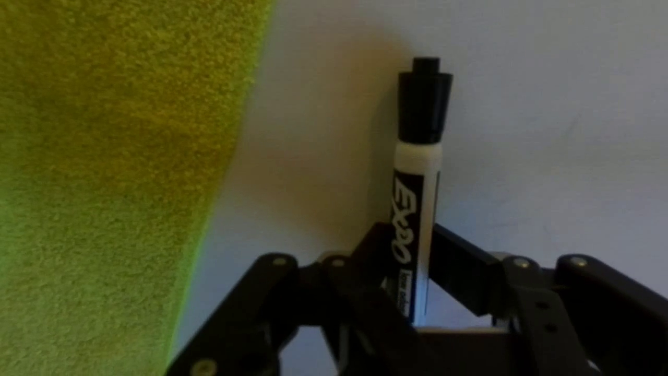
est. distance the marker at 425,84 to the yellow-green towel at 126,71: 10 cm
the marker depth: 12 cm
